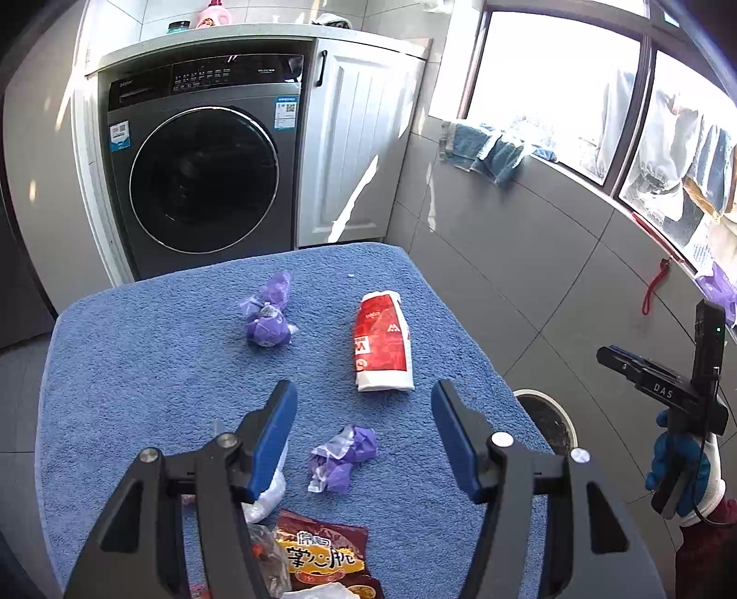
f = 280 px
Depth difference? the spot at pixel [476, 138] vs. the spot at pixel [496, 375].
Approx. 33.5 cm.
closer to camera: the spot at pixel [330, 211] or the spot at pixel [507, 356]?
The spot at pixel [507, 356].
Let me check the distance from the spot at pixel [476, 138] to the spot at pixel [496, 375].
Approx. 68.0 cm.
